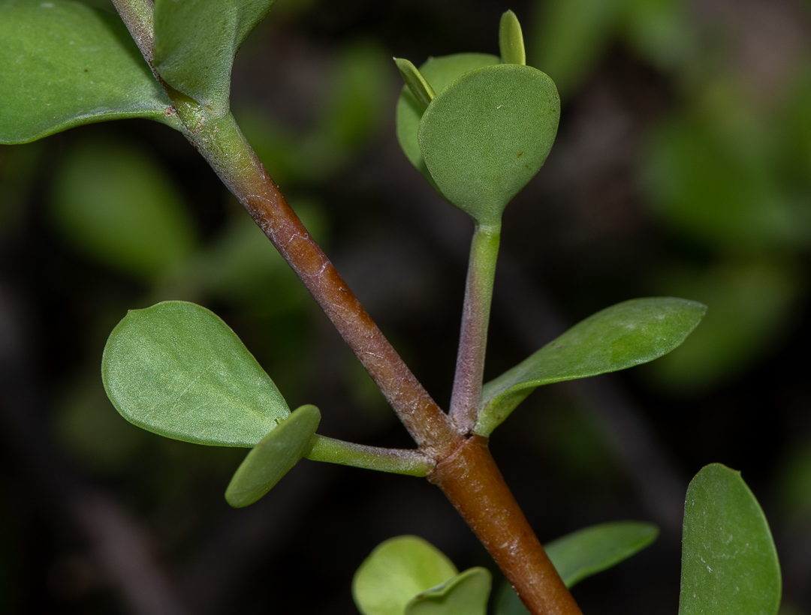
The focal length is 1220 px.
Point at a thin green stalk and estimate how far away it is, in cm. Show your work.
Location: (474, 326)
Opposite edges: (463, 432), (487, 226)
Apparent span = sqrt((487 - 463)^2 + (432 - 226)^2) = 207 px
Actual span: about 1.6 cm
Depth = focal length * actual span / apparent span = 1220 * 1.6 / 207 = 9.4 cm
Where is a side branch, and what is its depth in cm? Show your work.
Location: (323, 281)
Opposite edges: (206, 123), (447, 449)
Apparent span = sqrt((447 - 206)^2 + (449 - 123)^2) = 405 px
Actual span: about 3.0 cm
Depth = focal length * actual span / apparent span = 1220 * 3.0 / 405 = 9.0 cm
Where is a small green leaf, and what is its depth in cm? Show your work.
Location: (594, 352)
Opposite edges: (482, 403), (699, 303)
Apparent span = sqrt((699 - 482)^2 + (403 - 303)^2) = 239 px
Actual span: about 1.8 cm
Depth = focal length * actual span / apparent span = 1220 * 1.8 / 239 = 9.2 cm
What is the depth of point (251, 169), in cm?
9.1
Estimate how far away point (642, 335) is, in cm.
9.1
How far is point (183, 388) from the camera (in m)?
0.091
